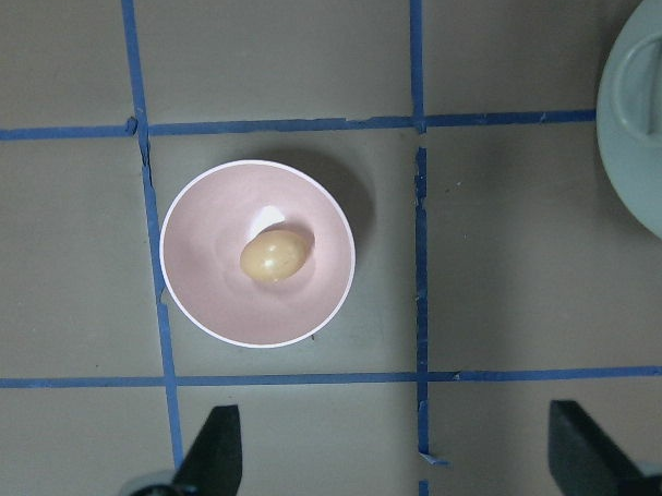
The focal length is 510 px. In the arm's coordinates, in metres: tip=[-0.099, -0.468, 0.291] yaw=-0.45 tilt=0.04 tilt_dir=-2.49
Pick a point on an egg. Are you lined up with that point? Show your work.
Egg: at (277, 253)
Spot straight below the gripper: (373, 251)
Gap right in the picture ≈ -0.080 m
Gap up in the picture ≈ 0.007 m
Picture right, in the arm's axes = (cos(yaw), sin(yaw)) = (cos(-0.45), sin(-0.45)) = (0.900, -0.435)
Picture up, in the arm's axes = (-sin(yaw), cos(yaw)) = (0.435, 0.900)
Move = gap right × picture right + gap up × picture up = -0.080 × (0.900, -0.435) + 0.007 × (0.435, 0.900) = (-0.069, 0.041) m
Target = tip + move = (-0.099, -0.468) + (-0.069, 0.041) = (-0.168, -0.427) m
Length of the move = √((-0.069)² + 0.041²) = 0.080 m
Lined up (within 0.02 m)? 0.080 ≥ 0.02, so no
